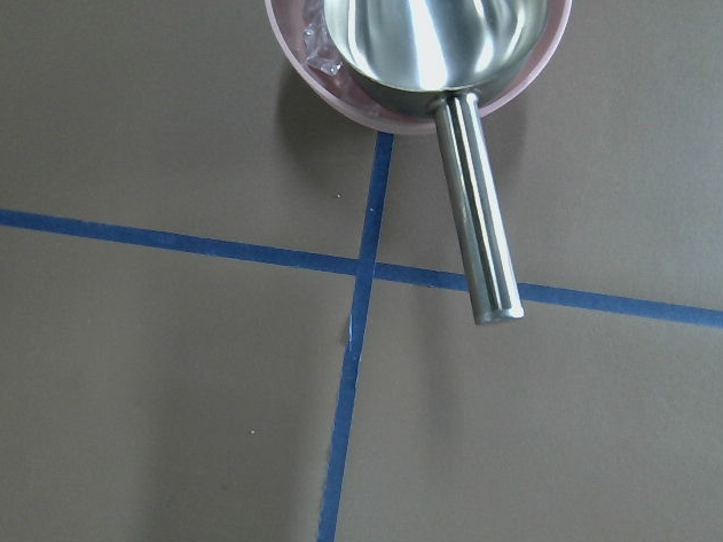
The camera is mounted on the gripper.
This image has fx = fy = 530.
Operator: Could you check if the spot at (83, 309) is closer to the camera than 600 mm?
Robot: Yes
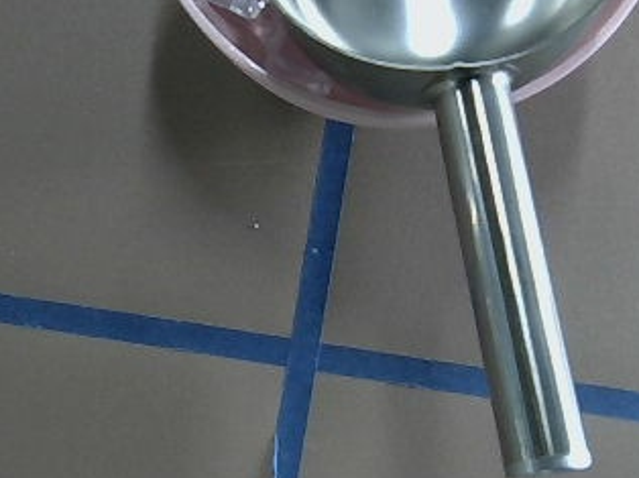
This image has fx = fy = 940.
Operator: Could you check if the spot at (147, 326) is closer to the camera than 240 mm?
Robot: No
